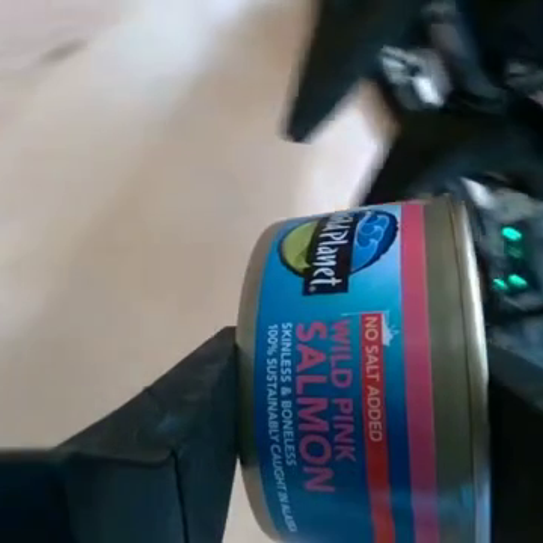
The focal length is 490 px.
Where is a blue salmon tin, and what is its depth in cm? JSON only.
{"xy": [362, 323], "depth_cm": 8.2}
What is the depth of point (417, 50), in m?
0.205
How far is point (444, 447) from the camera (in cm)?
7.7
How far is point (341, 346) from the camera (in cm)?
8.2
